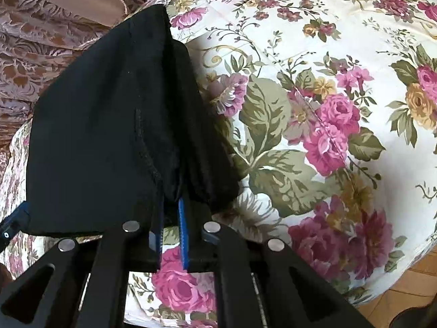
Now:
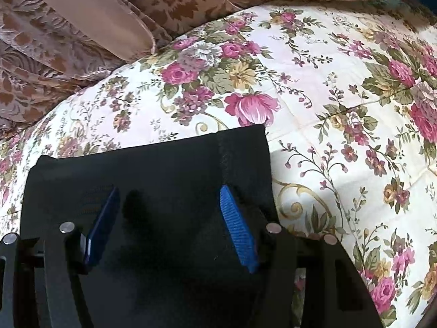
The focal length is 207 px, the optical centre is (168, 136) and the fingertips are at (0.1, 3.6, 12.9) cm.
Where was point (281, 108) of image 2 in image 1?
[209, 10]
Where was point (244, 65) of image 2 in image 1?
out of view
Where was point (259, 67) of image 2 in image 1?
out of view
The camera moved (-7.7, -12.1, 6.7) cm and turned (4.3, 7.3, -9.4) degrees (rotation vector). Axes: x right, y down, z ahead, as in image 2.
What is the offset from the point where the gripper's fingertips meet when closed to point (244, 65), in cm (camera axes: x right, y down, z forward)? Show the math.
Match in image 1: out of view, so can't triangulate
Depth by eye ≈ 26.3 cm
Right of the camera ≈ 10.6 cm
Down from the camera ≈ -10.0 cm
Offset = (right, down, depth) − fingertips = (10.6, -10.0, 26.3) − (0.1, 3.6, 12.9) = (10.5, -13.6, 13.4) cm
Between the fingers? no
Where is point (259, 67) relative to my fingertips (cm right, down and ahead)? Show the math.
Match in image 1: out of view, so can't triangulate
Depth by eye ≈ 25.1 cm
Right of the camera ≈ 12.5 cm
Down from the camera ≈ -9.5 cm
Offset = (right, down, depth) − fingertips = (12.5, -9.5, 25.1) − (0.1, 3.6, 12.9) = (12.4, -13.1, 12.2) cm
Between the fingers? no
